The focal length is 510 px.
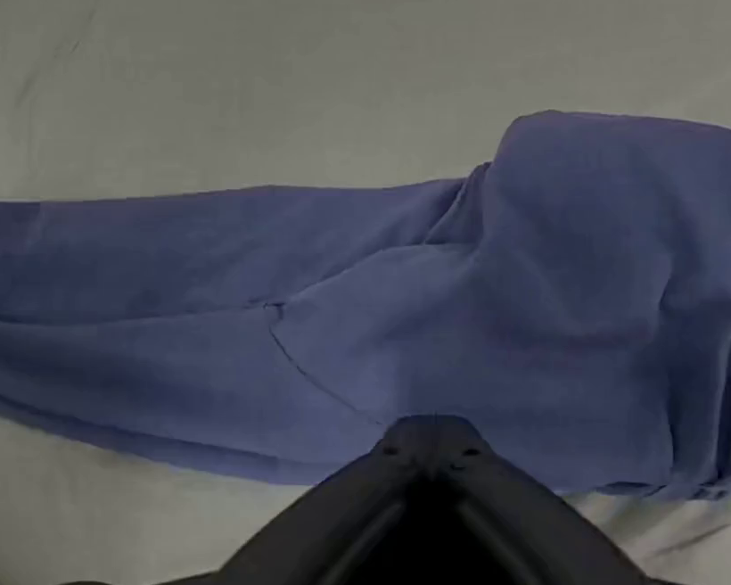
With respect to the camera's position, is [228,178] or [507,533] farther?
[228,178]

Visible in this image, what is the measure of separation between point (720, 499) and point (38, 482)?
324mm

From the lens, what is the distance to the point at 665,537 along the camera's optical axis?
0.16m

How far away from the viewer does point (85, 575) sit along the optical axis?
0.21 metres

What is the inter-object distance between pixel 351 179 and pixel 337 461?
5.76 inches

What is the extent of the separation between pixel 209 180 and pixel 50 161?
0.18m

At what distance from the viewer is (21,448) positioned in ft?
0.83

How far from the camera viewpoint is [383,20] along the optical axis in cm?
32.7

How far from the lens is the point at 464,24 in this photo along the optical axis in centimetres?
30.4

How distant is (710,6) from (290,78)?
302 millimetres

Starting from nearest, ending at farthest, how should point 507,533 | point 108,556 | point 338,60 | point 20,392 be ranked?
point 507,533 → point 108,556 → point 20,392 → point 338,60

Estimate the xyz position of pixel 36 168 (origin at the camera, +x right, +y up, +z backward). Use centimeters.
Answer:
(-27.6, 8.8, -36.1)

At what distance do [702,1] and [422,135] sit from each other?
23.0 centimetres

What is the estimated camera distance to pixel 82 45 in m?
0.45

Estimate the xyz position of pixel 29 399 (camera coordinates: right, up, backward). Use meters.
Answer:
(-0.199, -0.071, -0.261)

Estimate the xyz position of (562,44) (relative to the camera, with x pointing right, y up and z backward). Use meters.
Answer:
(0.122, 0.153, -0.272)

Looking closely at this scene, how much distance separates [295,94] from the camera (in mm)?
312

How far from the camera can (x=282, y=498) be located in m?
0.21

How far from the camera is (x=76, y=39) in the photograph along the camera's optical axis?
464mm

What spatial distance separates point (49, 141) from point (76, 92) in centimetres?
6.0

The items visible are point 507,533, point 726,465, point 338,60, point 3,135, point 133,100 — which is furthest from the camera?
point 3,135

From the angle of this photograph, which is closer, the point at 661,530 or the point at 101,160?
the point at 661,530

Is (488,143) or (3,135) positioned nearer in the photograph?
(488,143)
